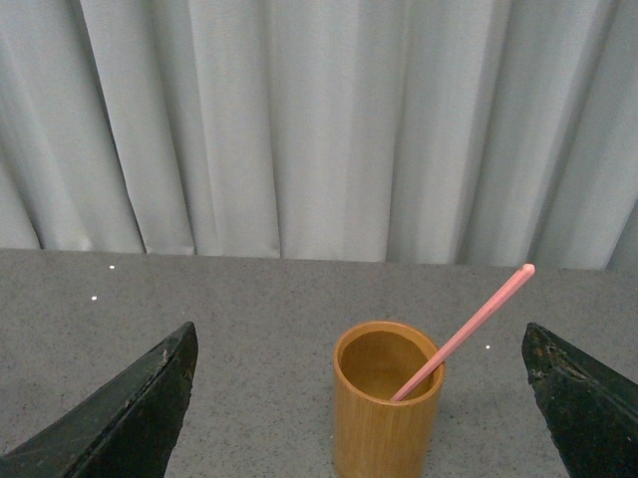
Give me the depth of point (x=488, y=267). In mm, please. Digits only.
620
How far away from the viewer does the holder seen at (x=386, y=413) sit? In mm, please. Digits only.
265
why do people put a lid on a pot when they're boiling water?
the lid keeps the heat in so the water boils faster.
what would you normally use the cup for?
it's normally used for holding a drink, though it can also hold small things like sticks or pens.
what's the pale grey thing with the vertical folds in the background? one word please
curtain
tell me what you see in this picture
an orange-brown cup with a pink stick leaning in it sits on a speckled grey surface, with a pale grey curtain behind and dark gripper fingers at the sides.
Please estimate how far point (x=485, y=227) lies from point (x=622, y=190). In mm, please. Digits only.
185
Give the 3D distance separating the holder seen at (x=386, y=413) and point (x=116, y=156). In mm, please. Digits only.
518
